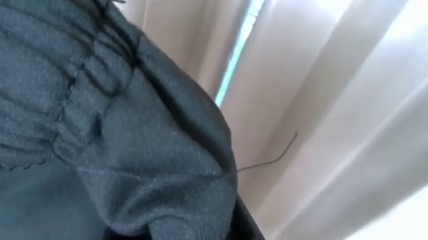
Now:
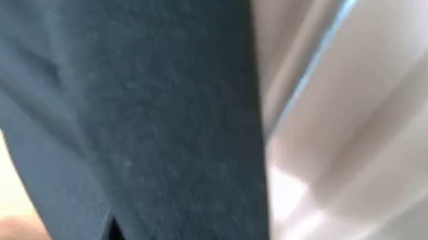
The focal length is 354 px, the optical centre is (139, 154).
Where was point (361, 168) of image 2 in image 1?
[288, 163]
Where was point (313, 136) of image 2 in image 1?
[240, 139]
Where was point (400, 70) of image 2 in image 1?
[301, 78]
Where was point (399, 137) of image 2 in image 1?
[313, 134]
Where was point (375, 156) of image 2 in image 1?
[297, 152]
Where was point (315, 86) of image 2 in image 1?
[234, 99]
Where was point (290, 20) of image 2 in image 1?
[197, 41]
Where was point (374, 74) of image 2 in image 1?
[281, 83]
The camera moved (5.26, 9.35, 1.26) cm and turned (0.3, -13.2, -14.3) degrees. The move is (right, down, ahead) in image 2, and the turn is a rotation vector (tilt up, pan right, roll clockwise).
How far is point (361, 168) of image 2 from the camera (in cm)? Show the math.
Same point in image 1: (288, 163)
Lens distortion: small
Corrected for the turn = (288, 163) rotated by (-0.3, 13.2, 14.3) degrees = (387, 219)
Parallax in y = 219 - 168 = 51 px
Pixels from centre = 219 - 154 = 65 px
Depth = (focal length · move down - pixels from centre · move ahead) / parallax = (354 · 9.35 - 65 · 1.26) / 51 = (3309.9 - 81.9) / 51 = 3228 / 51 = 63.3 cm
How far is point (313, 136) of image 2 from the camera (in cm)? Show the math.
Same point in image 1: (240, 139)
Lens distortion: small
Corrected for the turn = (240, 139) rotated by (-0.3, 13.2, 14.3) degrees = (336, 178)
Parallax in y = 178 - 136 = 42 px
Pixels from centre = 178 - 154 = 24 px
Depth = (focal length · move down - pixels from centre · move ahead) / parallax = (354 · 9.35 - 24 · 1.26) / 42 = (3309.9 - 30.24) / 42 = 3279.66 / 42 = 78.1 cm
